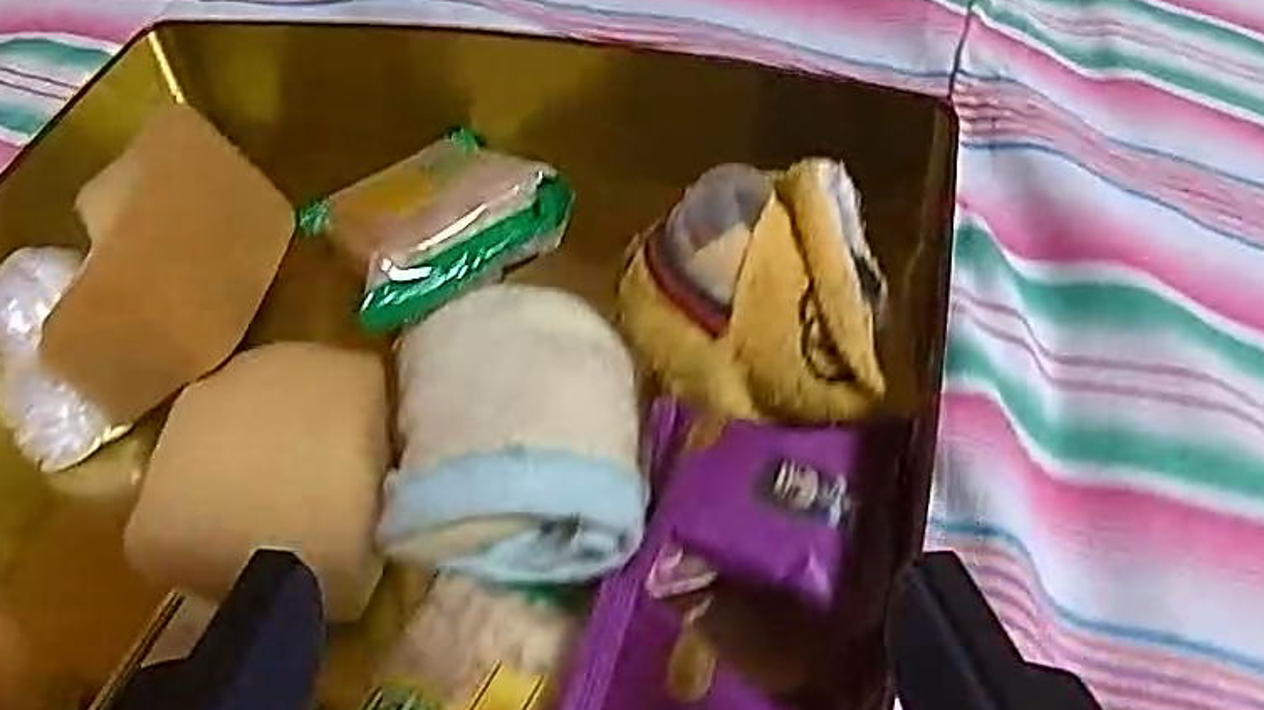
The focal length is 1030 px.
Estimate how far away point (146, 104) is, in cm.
33.9
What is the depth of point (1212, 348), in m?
0.257
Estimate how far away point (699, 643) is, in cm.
18.2
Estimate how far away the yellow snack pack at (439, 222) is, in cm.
24.2
